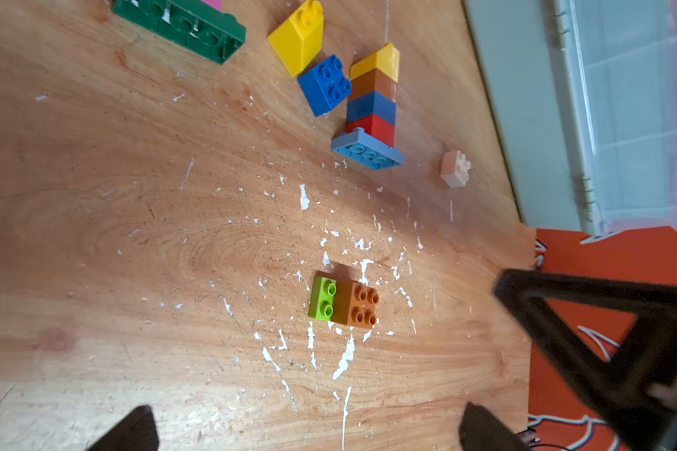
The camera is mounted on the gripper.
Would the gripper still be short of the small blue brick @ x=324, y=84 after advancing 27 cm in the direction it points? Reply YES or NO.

NO.

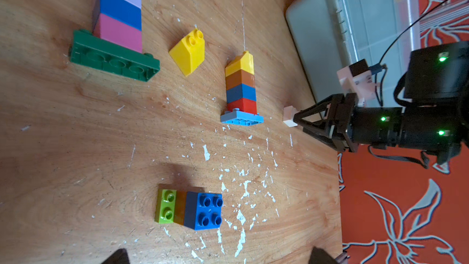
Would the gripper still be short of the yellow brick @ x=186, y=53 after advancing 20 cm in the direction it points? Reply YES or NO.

NO.

